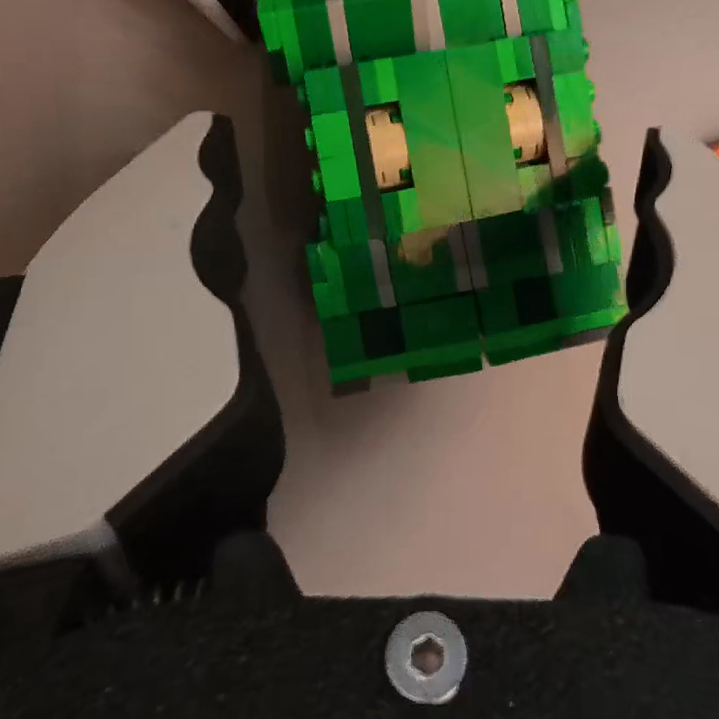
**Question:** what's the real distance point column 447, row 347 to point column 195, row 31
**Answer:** Best guess: 0.107 m.

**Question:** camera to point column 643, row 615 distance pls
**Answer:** It's roughly 0.056 m from the lens.

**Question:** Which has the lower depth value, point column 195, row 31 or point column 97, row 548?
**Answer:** Point column 97, row 548 is nearer the lens.

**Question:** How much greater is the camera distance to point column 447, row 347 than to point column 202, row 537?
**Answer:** Close to 0.068 m.

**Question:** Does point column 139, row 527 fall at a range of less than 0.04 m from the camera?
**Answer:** no

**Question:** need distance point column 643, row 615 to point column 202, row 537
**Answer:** Approximately 0.042 m.

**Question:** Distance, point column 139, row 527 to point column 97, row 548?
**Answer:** My estimate is 0.003 m.

